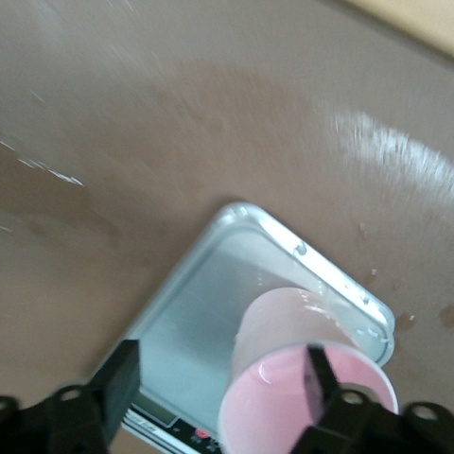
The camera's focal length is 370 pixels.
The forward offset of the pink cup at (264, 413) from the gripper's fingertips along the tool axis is 1.6 centimetres.
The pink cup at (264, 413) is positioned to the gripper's right.
